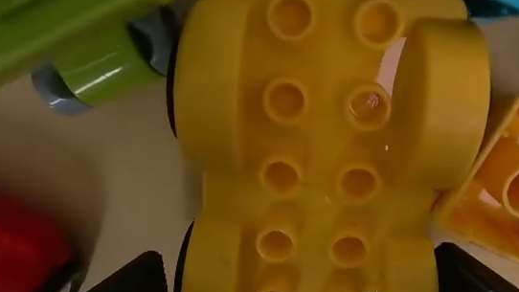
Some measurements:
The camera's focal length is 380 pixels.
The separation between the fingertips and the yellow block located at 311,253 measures 18 mm.
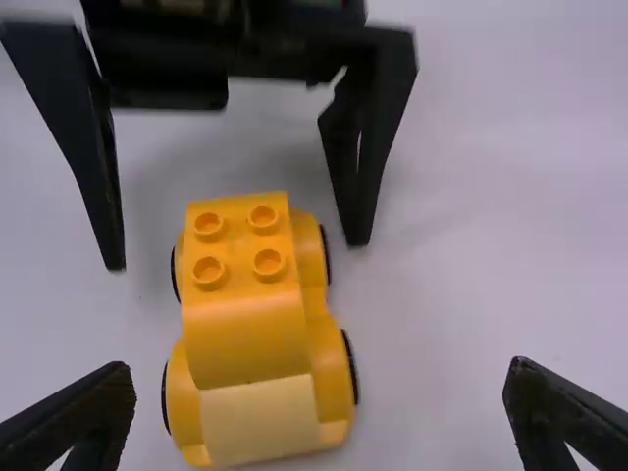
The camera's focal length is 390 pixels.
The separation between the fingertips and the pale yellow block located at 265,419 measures 27 mm.
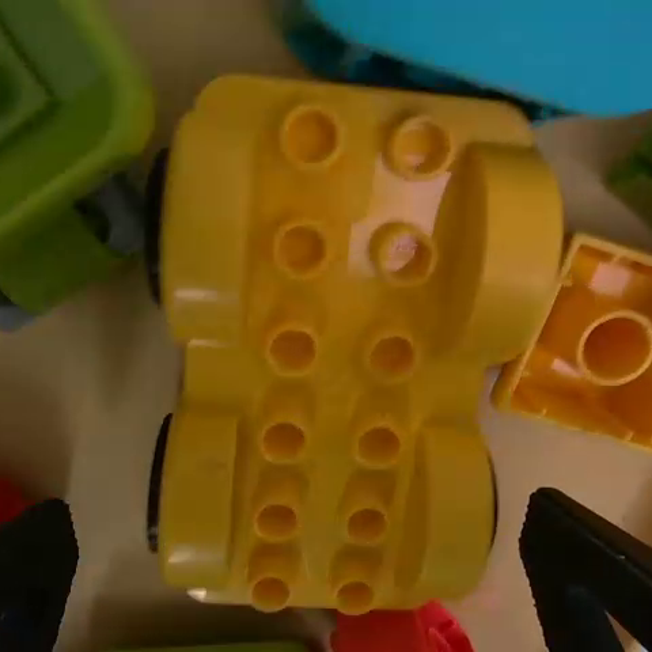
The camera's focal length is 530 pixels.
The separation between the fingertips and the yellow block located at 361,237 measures 52 mm.
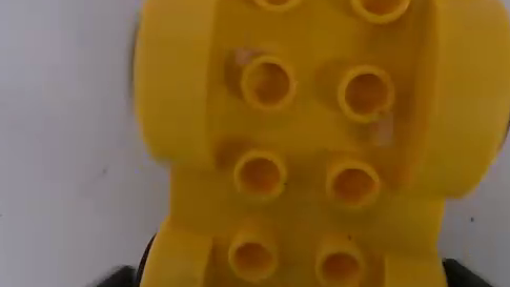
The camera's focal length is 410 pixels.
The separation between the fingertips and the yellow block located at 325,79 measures 51 mm.
